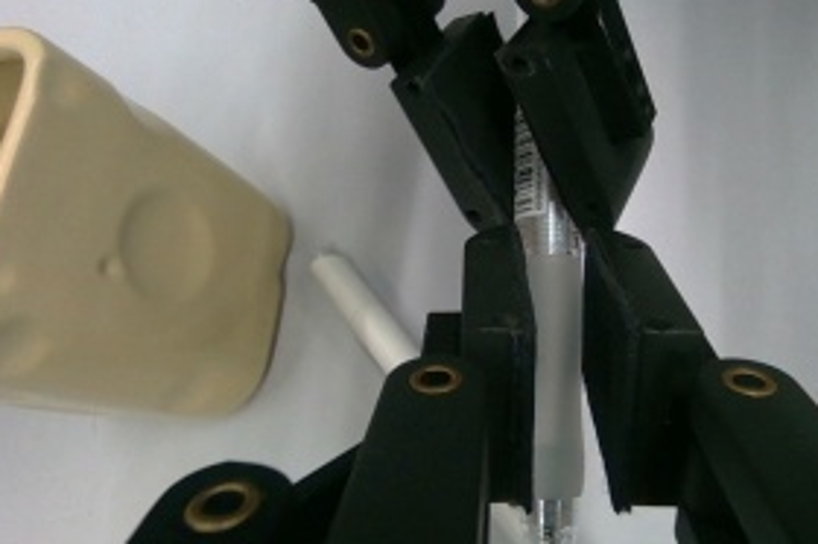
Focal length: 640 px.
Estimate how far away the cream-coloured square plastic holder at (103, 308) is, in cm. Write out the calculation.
Real size ≈ 8.6 cm
Opposite edges: (70, 408), (87, 69)
Size in pixels = √((87 - 70)² + (408 - 69)²) = 339 px
Distance from the camera = focal length × real size / size in pixels = 640 × 8.6 / 339 = 16.2 cm
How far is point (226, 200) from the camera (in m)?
0.199
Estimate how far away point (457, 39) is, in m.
0.114
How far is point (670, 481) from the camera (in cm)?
7.9
